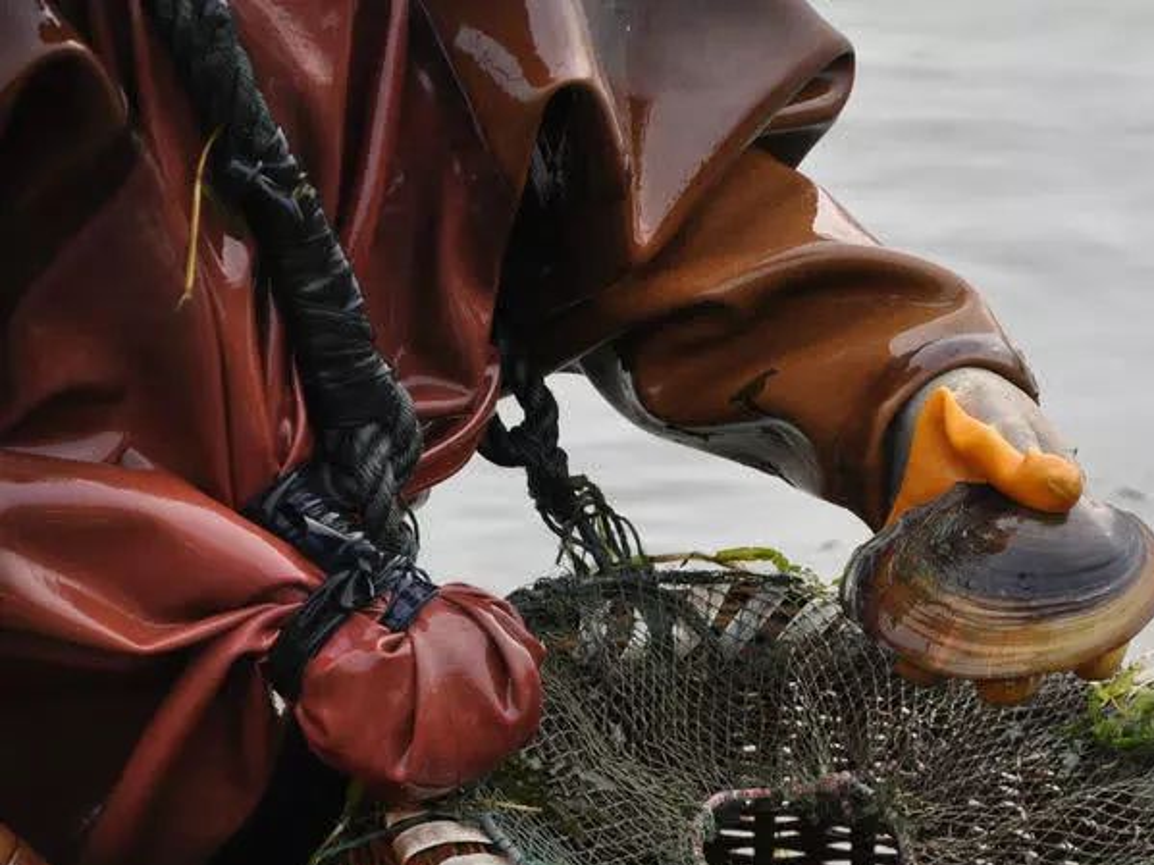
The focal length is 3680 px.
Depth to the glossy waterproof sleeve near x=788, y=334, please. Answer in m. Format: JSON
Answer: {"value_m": 1.69}
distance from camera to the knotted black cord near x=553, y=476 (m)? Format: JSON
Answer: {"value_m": 1.69}
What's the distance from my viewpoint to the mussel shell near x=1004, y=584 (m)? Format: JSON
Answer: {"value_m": 1.53}
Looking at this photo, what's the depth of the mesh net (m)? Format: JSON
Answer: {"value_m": 1.74}
